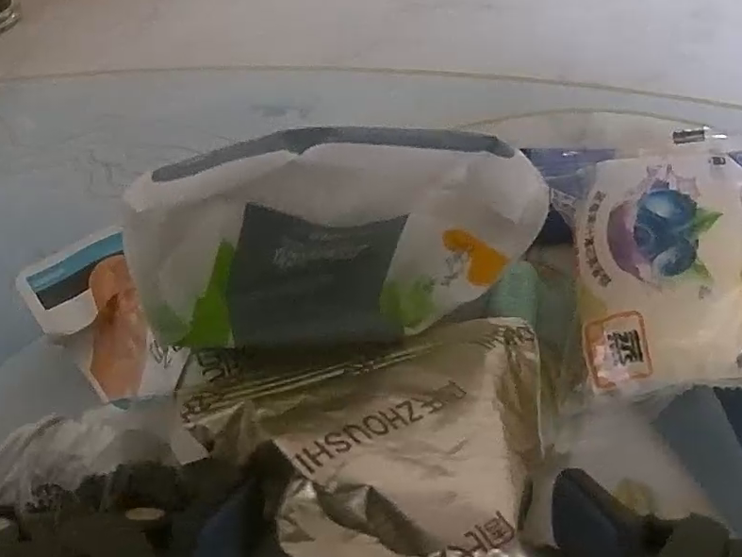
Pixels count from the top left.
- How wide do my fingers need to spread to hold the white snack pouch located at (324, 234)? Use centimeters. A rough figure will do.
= 5
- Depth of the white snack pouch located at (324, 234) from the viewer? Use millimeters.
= 161
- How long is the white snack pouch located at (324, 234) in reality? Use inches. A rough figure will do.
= 4
